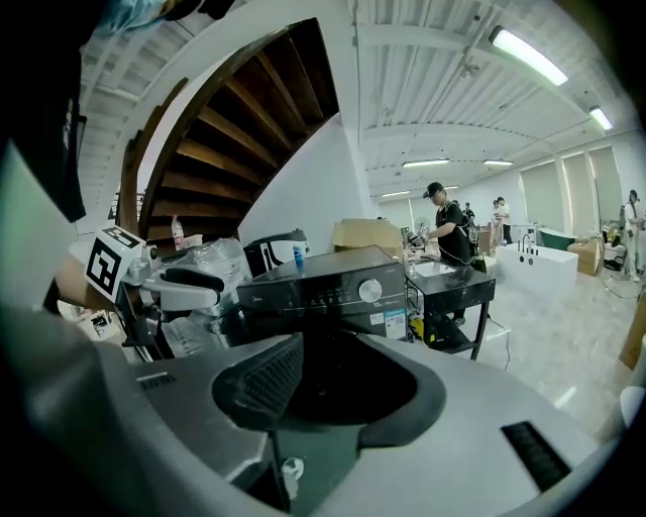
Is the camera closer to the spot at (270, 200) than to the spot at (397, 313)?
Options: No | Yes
No

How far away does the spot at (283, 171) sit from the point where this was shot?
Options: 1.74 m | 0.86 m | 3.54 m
1.74 m

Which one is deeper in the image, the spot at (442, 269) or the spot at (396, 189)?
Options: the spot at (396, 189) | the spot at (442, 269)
the spot at (396, 189)

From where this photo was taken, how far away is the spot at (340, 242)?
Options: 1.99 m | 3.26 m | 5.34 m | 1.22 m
1.22 m

